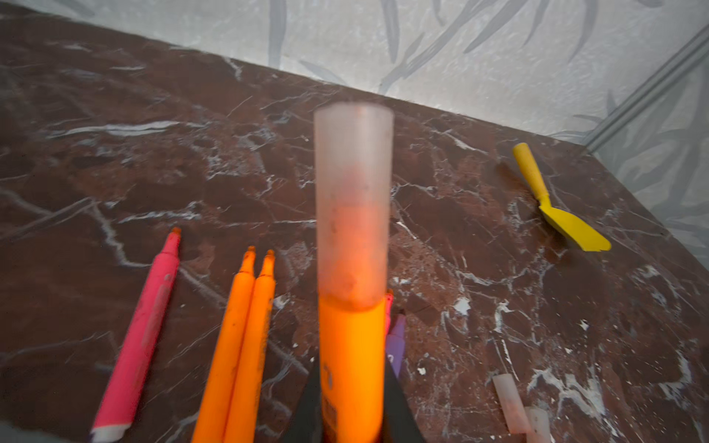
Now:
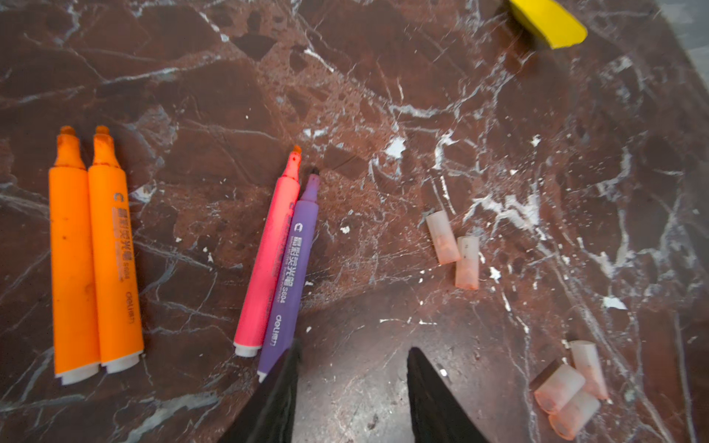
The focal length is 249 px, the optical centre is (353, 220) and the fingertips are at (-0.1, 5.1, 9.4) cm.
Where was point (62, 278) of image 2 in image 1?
[222, 357]
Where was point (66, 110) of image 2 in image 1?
[250, 235]
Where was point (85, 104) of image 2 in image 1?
[261, 233]
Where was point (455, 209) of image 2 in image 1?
[518, 376]
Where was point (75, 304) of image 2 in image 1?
[223, 381]
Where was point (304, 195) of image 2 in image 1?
[394, 330]
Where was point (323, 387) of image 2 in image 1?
out of view
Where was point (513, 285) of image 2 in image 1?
out of view
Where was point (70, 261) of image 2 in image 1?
[231, 344]
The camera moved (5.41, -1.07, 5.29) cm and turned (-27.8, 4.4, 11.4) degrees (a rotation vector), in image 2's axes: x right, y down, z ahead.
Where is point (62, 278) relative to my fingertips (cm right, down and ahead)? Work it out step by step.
Same point in image 1: (222, 357)
Lens distortion: small
Corrected for the turn = (222, 357) rotated by (27.8, -4.4, -11.4) degrees = (234, 249)
Parallax in x = 234 - 62 = 172 px
Pixels from centre = 234 - 353 = -119 px
Depth = (focal length × move right - pixels from centre × move ahead) / parallax = (249 × 5.41 - (-119) × 5.29) / 172 = (1347.09 - (-629.51)) / 172 = 1976.6 / 172 = 11.5 cm
Right of the camera ≈ -13.5 cm
Down from the camera ≈ 2.5 cm
From the fingertips = (right, down, depth) - fingertips = (-13.5, 2.5, 11.5) - (-0.1, 5.1, 9.4) = (-13.4, -2.6, 2.1) cm
Between the fingers? no
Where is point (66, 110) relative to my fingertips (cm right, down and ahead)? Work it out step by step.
Same point in image 1: (250, 235)
Lens distortion: small
Corrected for the turn = (250, 235) rotated by (27.8, -4.4, -11.4) degrees = (211, 132)
Parallax in x = 211 - 66 = 145 px
Pixels from centre = 211 - 353 = -142 px
Depth = (focal length × move right - pixels from centre × move ahead) / parallax = (249 × 5.41 - (-142) × 5.29) / 145 = (1347.09 - (-751.18)) / 145 = 2098.27 / 145 = 14.5 cm
Right of the camera ≈ -16.8 cm
Down from the camera ≈ -6.0 cm
From the fingertips = (right, down, depth) - fingertips = (-16.8, -6.0, 14.5) - (-0.1, 5.1, 9.4) = (-16.7, -11.1, 5.1) cm
Between the fingers? no
